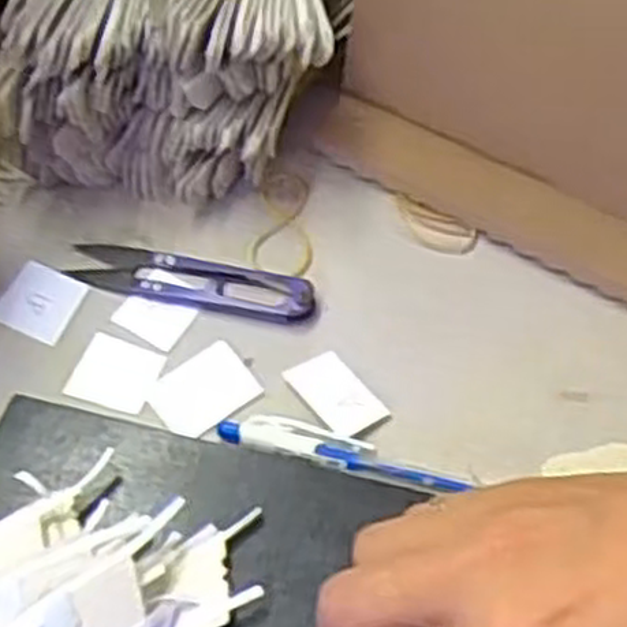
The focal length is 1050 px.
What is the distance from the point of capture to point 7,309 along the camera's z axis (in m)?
0.415

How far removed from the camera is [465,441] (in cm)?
38.9

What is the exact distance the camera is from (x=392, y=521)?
310 millimetres

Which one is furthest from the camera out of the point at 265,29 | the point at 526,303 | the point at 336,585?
the point at 526,303

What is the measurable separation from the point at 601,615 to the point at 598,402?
0.478ft

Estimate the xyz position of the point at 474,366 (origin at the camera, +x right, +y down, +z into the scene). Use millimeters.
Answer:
(63, 21, 407)

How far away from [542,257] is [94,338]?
7.22 inches

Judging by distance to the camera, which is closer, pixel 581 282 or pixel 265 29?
pixel 265 29

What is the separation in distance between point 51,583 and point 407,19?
264 mm

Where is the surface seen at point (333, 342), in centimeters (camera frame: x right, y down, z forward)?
(0.8, 1.1, 41.0)

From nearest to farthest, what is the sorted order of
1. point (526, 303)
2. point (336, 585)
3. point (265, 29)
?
point (336, 585) → point (265, 29) → point (526, 303)

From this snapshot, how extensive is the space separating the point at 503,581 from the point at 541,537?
0.054ft

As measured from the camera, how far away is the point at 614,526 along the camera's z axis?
0.908ft

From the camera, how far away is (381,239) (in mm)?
438

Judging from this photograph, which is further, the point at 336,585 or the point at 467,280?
the point at 467,280

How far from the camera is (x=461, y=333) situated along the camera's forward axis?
41.6 centimetres

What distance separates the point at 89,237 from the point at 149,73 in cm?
7.3

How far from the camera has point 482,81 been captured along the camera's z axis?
1.415ft

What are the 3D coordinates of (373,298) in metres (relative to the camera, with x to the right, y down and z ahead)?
(0.024, -0.006, 0.425)

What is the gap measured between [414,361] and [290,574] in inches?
4.20

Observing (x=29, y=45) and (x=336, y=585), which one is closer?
(x=336, y=585)

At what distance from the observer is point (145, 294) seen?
0.418 meters

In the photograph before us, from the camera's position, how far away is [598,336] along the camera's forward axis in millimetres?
413
